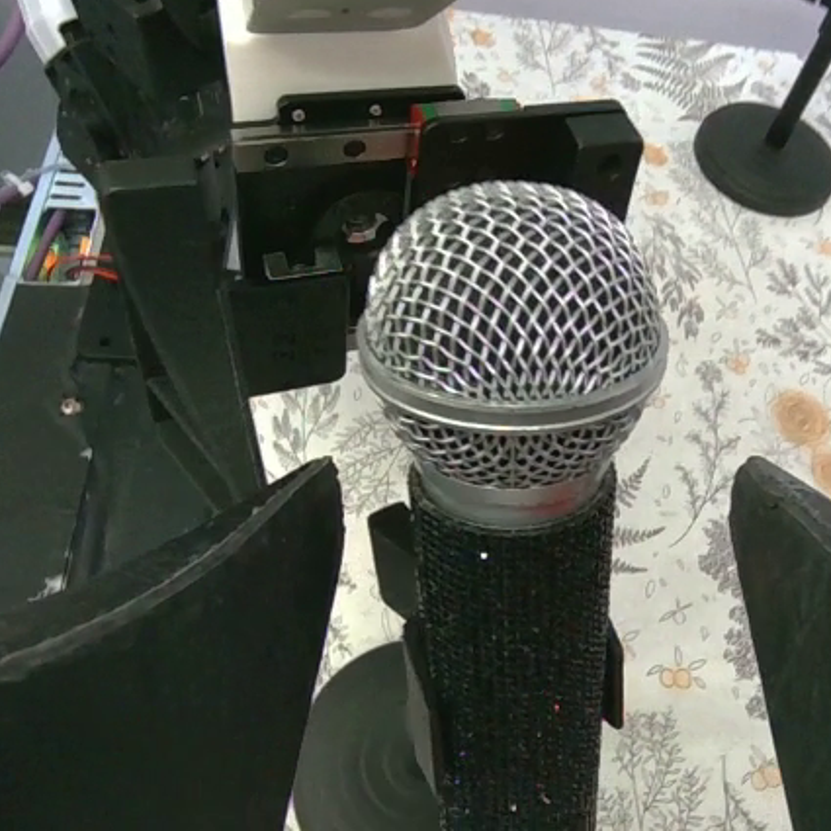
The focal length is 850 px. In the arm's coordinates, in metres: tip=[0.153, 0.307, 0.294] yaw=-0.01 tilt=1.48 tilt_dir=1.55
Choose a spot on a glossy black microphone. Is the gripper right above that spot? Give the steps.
Glossy black microphone: pixel (511, 327)
Going straight down, the gripper lands at: (428, 763)
Offset right in the picture: about -0.010 m (measured in the arm's xy plane; from this camera angle, the point appears right of the landing spot)
Offset up in the picture: about 0.006 m
Picture right, in the arm's axes = (cos(yaw), sin(yaw)) = (cos(-0.01), sin(-0.01)) = (1.000, -0.010)
Picture up, in the arm's axes = (-sin(yaw), cos(yaw)) = (0.010, 1.000)
Move = offset right * picture right + offset up * picture up = -0.010 * (1.000, -0.010) + 0.006 * (0.010, 1.000) = (-0.010, 0.006) m
Goal = tip + move = (0.153, 0.307) + (-0.010, 0.006) = (0.143, 0.313) m
Distance to move = sqrt((-0.010)^2 + 0.006^2) = 0.012 m
Lined up (within 0.02 m)? 0.012 < 0.02, so yes
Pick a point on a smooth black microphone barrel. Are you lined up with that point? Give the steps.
Smooth black microphone barrel: pixel (511, 585)
Going straight down, the gripper lands at: (428, 763)
Offset right in the picture: about -0.003 m
Offset up in the picture: about -0.018 m (measured in the arm's xy plane; from this camera angle, the point appears above the landing spot)
Picture right, in the arm's axes = (cos(yaw), sin(yaw)) = (cos(-0.01), sin(-0.01)) = (1.000, -0.010)
Picture up, in the arm's axes = (-sin(yaw), cos(yaw)) = (0.010, 1.000)
Move = offset right * picture right + offset up * picture up = -0.003 * (1.000, -0.010) + (-0.018) * (0.010, 1.000) = (-0.003, -0.018) m
Goal = tip + move = (0.153, 0.307) + (-0.003, -0.018) = (0.150, 0.289) m
Distance to move = sqrt((-0.003)^2 + (-0.018)^2) = 0.018 m
Lined up (within 0.02 m)? 0.018 < 0.02, so yes
